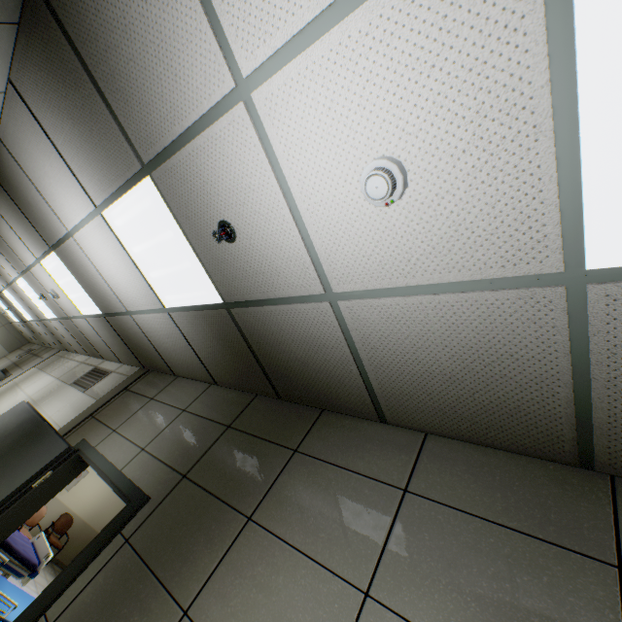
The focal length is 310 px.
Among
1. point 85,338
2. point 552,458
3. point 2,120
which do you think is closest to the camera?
point 552,458

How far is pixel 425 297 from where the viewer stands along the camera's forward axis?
1357 millimetres

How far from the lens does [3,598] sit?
3.83 m

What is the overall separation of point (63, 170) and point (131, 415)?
2611mm

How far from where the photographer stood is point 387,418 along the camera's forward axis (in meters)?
2.01

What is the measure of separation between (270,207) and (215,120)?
1.51 ft

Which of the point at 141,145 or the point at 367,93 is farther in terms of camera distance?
the point at 141,145

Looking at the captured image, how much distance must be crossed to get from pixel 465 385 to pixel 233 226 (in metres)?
1.49

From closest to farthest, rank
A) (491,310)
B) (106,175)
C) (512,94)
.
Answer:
(512,94)
(491,310)
(106,175)

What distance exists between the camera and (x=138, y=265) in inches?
110

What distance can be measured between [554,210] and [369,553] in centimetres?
161

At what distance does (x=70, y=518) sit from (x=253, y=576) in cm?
1039

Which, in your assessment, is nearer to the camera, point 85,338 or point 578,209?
point 578,209

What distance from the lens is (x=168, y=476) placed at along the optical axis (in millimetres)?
2482

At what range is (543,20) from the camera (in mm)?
750

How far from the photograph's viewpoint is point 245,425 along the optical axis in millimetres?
2652

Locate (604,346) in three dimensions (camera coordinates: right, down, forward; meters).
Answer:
(1.01, 0.12, 1.08)

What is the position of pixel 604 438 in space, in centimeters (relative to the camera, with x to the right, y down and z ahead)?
(120, 52, 127)

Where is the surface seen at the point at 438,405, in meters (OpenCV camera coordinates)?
(0.69, 0.51, 1.69)

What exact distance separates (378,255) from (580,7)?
0.86 m

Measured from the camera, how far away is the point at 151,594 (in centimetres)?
172

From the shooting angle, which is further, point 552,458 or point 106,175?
point 106,175

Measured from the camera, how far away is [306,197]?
1403mm
